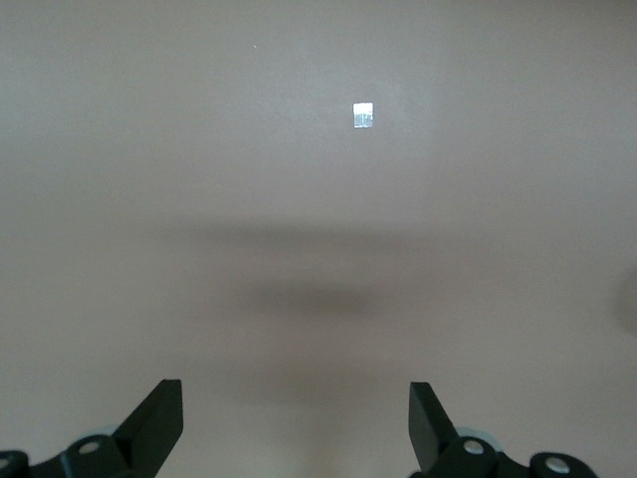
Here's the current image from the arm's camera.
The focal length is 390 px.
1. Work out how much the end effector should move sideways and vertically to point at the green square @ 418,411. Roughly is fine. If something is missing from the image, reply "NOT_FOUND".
NOT_FOUND
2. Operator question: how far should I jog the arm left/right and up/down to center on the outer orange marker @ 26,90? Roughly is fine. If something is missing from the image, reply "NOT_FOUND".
NOT_FOUND
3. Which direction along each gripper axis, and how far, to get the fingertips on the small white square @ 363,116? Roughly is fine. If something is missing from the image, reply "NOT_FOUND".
right: 3 inches / up: 8 inches / forward: 14 inches
